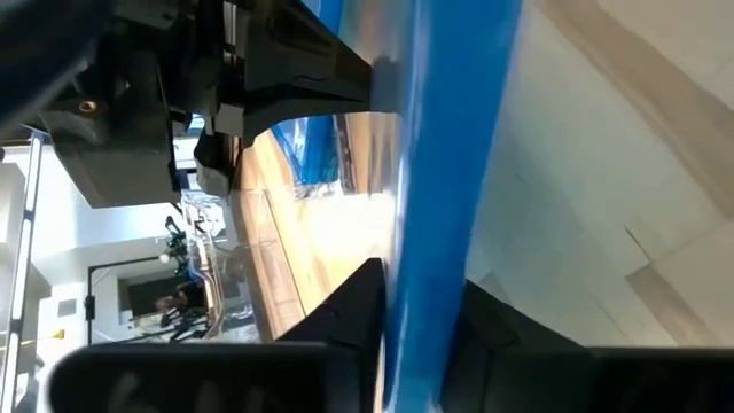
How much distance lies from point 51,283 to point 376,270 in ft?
16.79

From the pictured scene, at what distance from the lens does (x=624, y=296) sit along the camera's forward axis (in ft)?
0.37

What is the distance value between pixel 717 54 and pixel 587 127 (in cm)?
3.4

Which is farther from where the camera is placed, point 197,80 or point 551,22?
point 197,80

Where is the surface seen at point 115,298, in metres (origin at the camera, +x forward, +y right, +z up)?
(4.034, -2.796, -0.975)

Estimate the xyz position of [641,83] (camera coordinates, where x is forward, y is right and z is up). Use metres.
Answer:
(0.101, 0.075, 0.035)

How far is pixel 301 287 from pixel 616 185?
14.34 inches

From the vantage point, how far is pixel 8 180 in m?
3.97

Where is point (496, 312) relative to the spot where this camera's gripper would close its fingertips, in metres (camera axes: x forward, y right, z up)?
(-0.040, 0.014, 0.000)

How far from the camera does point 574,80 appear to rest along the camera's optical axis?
0.387 feet

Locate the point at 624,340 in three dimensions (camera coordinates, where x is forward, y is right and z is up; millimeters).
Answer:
(113, 78, -40)

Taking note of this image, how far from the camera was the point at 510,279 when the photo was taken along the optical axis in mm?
151

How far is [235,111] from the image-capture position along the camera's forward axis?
18.4 centimetres

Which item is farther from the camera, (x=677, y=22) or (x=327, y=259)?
(x=327, y=259)

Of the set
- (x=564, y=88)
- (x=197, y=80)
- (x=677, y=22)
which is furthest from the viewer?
(x=197, y=80)

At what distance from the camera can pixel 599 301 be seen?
0.390 feet

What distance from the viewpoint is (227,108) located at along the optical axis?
18.2 centimetres

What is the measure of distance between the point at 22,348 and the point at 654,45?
16.965ft

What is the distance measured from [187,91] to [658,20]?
173 millimetres

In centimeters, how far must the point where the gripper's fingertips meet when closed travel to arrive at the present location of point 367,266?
1.8

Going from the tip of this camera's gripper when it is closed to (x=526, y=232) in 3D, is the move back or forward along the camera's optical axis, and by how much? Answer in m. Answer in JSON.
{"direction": "forward", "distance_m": 0.031}

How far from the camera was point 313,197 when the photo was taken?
13.65 inches

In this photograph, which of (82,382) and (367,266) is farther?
(367,266)

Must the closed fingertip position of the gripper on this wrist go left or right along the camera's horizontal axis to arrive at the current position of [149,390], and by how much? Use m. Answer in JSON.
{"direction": "left", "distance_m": 0.031}

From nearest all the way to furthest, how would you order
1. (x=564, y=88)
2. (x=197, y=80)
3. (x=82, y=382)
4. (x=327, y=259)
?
(x=82, y=382) < (x=564, y=88) < (x=197, y=80) < (x=327, y=259)

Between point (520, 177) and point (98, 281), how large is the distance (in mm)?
4999

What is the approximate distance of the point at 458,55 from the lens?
0.05m
